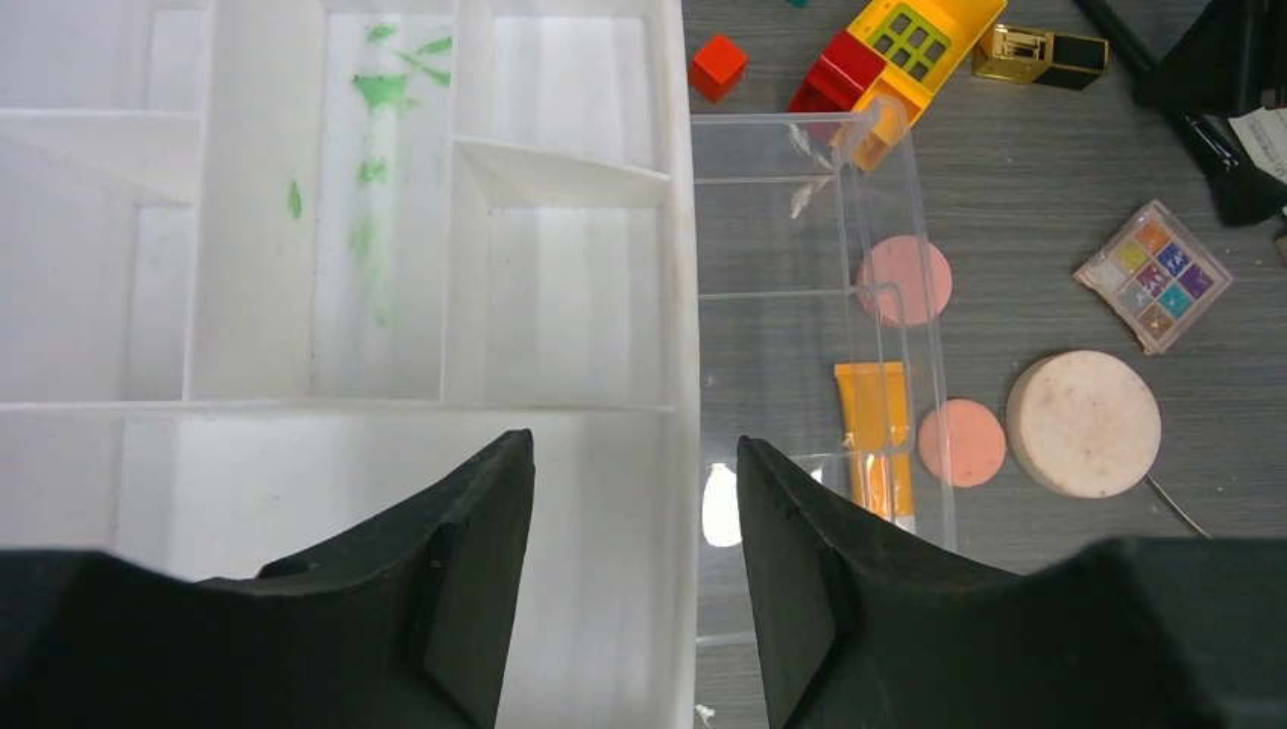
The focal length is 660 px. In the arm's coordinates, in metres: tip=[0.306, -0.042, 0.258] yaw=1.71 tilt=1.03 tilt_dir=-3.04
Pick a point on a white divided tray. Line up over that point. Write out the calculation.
White divided tray: pixel (351, 257)
Spot straight below the gripper: (628, 451)
Error right in the image ≈ -0.082 m
Error up in the image ≈ 0.057 m
Image right, in the arm's axes = (cos(yaw), sin(yaw)) = (cos(1.71), sin(1.71)) = (-0.139, 0.990)
Image up, in the arm's axes = (-sin(yaw), cos(yaw)) = (-0.990, -0.139)
Move = error right * image right + error up * image up = -0.082 * (-0.139, 0.990) + 0.057 * (-0.990, -0.139) = (-0.045, -0.089) m
New position = tip + move = (0.306, -0.042) + (-0.045, -0.089) = (0.261, -0.131) m
Distance to move = sqrt((-0.045)^2 + (-0.089)^2) = 0.100 m
Already lined up (within 0.02 m)? 0.100 >= 0.02, so no
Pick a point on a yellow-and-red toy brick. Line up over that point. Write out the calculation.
Yellow-and-red toy brick: pixel (909, 38)
Spot straight below the gripper: (628, 451)
Error right in the image ≈ 0.188 m
Error up in the image ≈ 0.269 m
Image right, in the arm's axes = (cos(yaw), sin(yaw)) = (cos(1.71), sin(1.71)) = (-0.139, 0.990)
Image up, in the arm's axes = (-sin(yaw), cos(yaw)) = (-0.990, -0.139)
Move = error right * image right + error up * image up = 0.188 * (-0.139, 0.990) + 0.269 * (-0.990, -0.139) = (-0.292, 0.149) m
New position = tip + move = (0.306, -0.042) + (-0.292, 0.149) = (0.014, 0.107) m
Distance to move = sqrt((-0.292)^2 + 0.149^2) = 0.328 m
Already lined up (within 0.02 m)? 0.328 >= 0.02, so no
